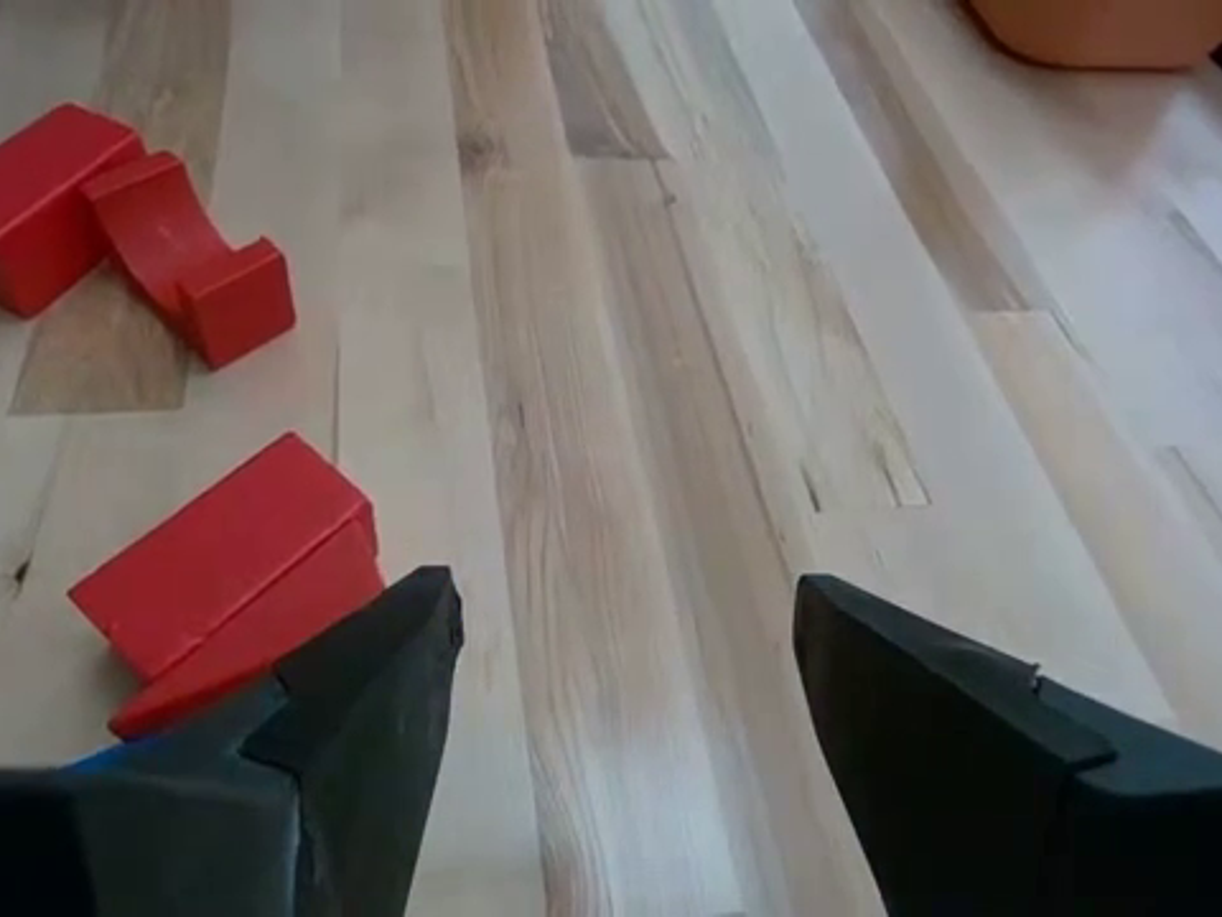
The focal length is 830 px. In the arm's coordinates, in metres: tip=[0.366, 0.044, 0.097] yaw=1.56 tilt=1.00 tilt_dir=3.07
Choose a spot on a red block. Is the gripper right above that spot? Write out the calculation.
Red block: pixel (227, 574)
Spot straight below the gripper: (561, 807)
Error right in the image ≈ -0.076 m
Error up in the image ≈ 0.038 m
Image right, in the arm's axes = (cos(yaw), sin(yaw)) = (cos(1.56), sin(1.56)) = (0.011, 1.000)
Image up, in the arm's axes = (-sin(yaw), cos(yaw)) = (-1.000, 0.011)
Move = error right × image right + error up × image up = -0.076 × (0.011, 1.000) + 0.038 × (-1.000, 0.011) = (-0.039, -0.076) m
Target = tip + move = (0.366, 0.044) + (-0.039, -0.076) = (0.327, -0.032) m
Length of the move = √((-0.039)² + (-0.076)²) = 0.085 m
Lined up (within 0.02 m)? 0.085 ≥ 0.02, so no
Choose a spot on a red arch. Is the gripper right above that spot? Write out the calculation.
Red arch: pixel (192, 243)
Spot straight below the gripper: (561, 807)
Error right in the image ≈ -0.115 m
Error up in the image ≈ 0.153 m
Image right, in the arm's axes = (cos(yaw), sin(yaw)) = (cos(1.56), sin(1.56)) = (0.011, 1.000)
Image up, in the arm's axes = (-sin(yaw), cos(yaw)) = (-1.000, 0.011)
Move = error right × image right + error up × image up = -0.115 × (0.011, 1.000) + 0.153 × (-1.000, 0.011) = (-0.154, -0.113) m
Target = tip + move = (0.366, 0.044) + (-0.154, -0.113) = (0.212, -0.069) m
Length of the move = √((-0.154)² + (-0.113)²) = 0.191 m
Lined up (within 0.02 m)? 0.191 ≥ 0.02, so no
